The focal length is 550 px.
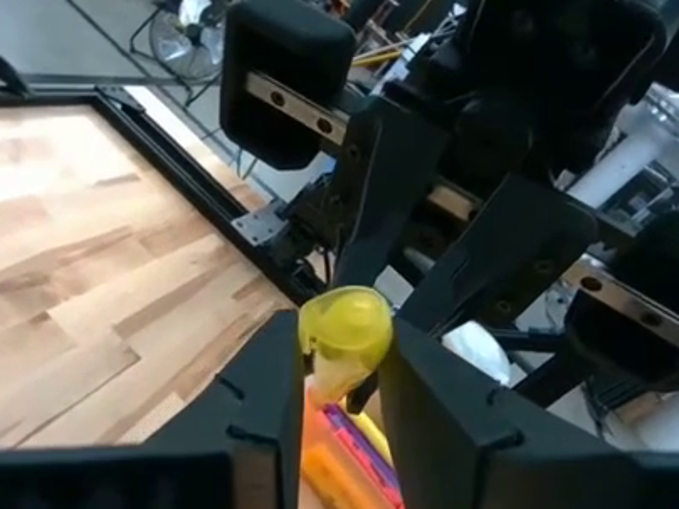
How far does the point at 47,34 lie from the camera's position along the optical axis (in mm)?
2789

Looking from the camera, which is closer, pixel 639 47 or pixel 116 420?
pixel 639 47

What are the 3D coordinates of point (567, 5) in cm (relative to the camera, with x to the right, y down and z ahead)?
(5.8, -6.4, 14.3)

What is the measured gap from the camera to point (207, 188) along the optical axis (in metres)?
0.815

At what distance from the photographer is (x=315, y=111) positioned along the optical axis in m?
0.190

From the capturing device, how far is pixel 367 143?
173 mm

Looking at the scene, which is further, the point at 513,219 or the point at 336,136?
the point at 336,136

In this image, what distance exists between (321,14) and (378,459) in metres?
0.514

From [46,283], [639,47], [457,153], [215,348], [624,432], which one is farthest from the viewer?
[624,432]

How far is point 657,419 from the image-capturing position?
12.681 feet

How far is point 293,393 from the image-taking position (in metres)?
0.074

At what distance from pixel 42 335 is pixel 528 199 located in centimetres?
43.8

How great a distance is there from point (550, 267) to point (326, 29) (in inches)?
4.02

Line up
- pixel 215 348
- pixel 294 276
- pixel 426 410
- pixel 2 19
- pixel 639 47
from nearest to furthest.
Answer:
pixel 426 410 < pixel 639 47 < pixel 215 348 < pixel 294 276 < pixel 2 19

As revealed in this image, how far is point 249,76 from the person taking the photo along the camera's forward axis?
190mm

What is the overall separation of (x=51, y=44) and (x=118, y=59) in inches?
17.54

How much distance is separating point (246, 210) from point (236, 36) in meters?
0.652

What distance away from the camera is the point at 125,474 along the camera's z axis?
1.37 inches

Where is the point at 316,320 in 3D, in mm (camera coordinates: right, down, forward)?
(-4, 12, 100)

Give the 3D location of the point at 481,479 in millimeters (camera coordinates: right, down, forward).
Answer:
(16, 25, 62)

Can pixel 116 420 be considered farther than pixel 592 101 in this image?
Yes

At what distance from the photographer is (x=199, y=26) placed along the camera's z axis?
10.876 ft

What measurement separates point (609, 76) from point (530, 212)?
0.042 m
